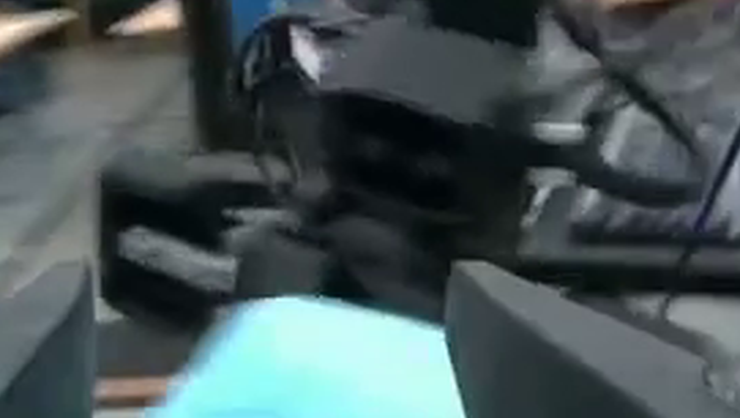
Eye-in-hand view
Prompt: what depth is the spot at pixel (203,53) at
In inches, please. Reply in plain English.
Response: The distance from the camera to the spot at pixel (203,53) is 38.7 in.

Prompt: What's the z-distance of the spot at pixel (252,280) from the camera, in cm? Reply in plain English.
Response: The z-distance from the camera to the spot at pixel (252,280) is 28.5 cm.

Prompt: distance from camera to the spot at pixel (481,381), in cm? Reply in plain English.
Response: The spot at pixel (481,381) has a depth from the camera of 10.2 cm.

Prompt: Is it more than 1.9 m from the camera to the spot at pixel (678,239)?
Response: No.

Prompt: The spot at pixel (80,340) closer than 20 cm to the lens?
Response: Yes.

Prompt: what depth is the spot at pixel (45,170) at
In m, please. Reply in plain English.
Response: Measured from the camera, the spot at pixel (45,170) is 4.901 m away.

